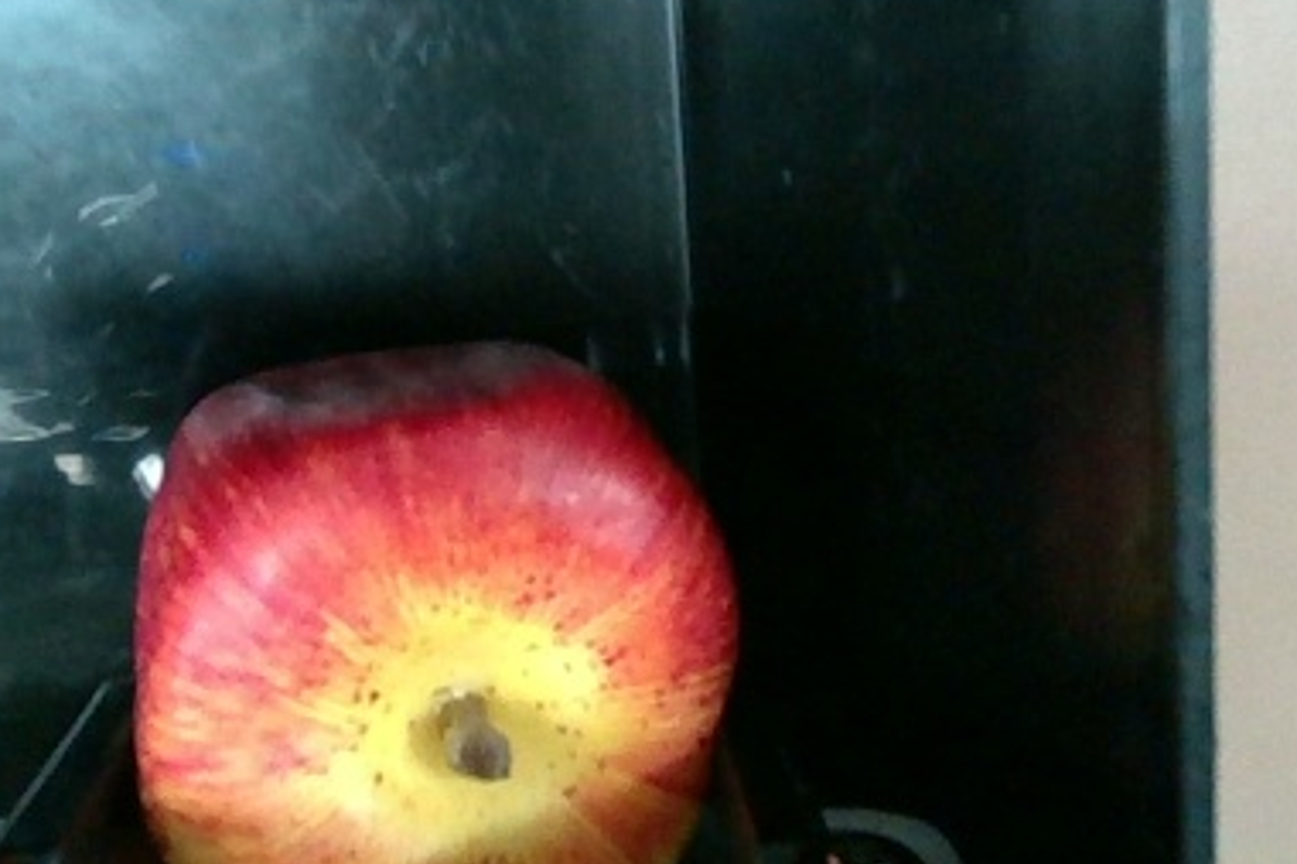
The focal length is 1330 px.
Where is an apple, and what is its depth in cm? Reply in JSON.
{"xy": [435, 589], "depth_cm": 13.4}
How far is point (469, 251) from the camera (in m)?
0.191
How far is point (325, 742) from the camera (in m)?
0.132
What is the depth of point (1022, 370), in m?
0.122
